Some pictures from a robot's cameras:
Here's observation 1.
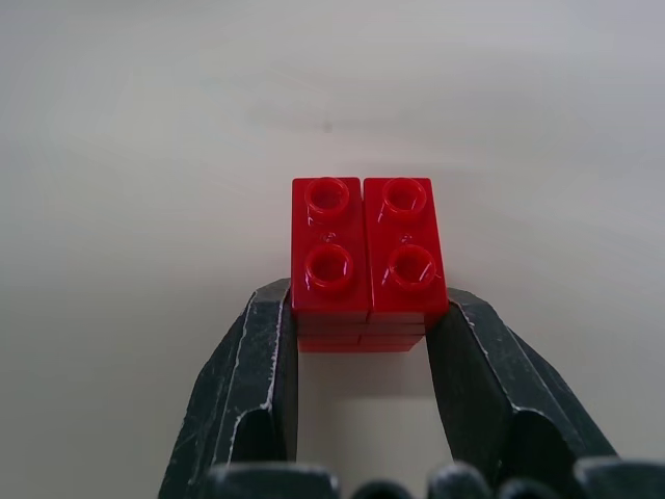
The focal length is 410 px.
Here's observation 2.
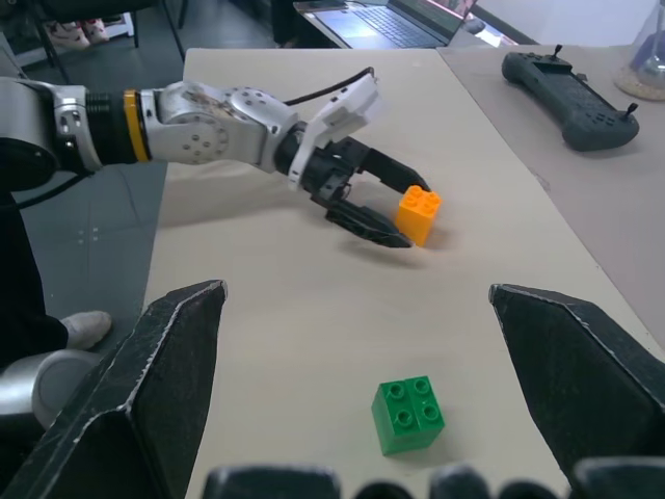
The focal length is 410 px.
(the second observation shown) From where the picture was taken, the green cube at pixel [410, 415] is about 229 mm away.
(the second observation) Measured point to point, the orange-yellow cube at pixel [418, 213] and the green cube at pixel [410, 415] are 173 mm apart.
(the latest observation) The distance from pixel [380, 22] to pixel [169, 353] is 1216 mm.
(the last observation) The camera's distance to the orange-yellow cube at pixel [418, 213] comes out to 347 mm.
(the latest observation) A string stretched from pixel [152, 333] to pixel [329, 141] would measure 288 mm.
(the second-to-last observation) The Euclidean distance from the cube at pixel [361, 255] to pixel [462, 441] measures 38 mm.
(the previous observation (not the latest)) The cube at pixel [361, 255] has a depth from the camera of 83 mm.
